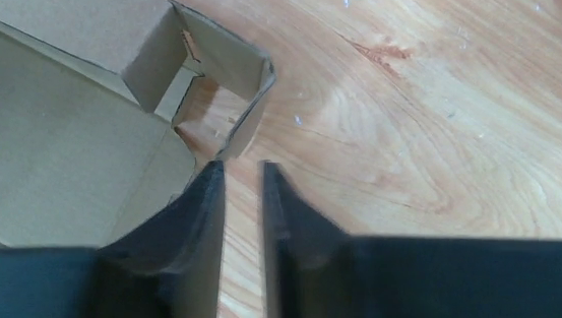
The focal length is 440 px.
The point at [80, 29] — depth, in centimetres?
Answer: The point at [80, 29] sits 10.3 centimetres from the camera.
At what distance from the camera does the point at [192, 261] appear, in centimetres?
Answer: The estimated depth of the point at [192, 261] from the camera is 7.0 centimetres.
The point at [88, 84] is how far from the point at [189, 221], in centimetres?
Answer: The 3D distance between the point at [189, 221] and the point at [88, 84] comes to 11.8 centimetres.
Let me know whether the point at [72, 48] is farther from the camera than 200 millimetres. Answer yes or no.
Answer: No.
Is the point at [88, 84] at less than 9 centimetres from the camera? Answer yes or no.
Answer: No.
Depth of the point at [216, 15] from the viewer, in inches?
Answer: The distance from the camera to the point at [216, 15] is 7.0 inches.
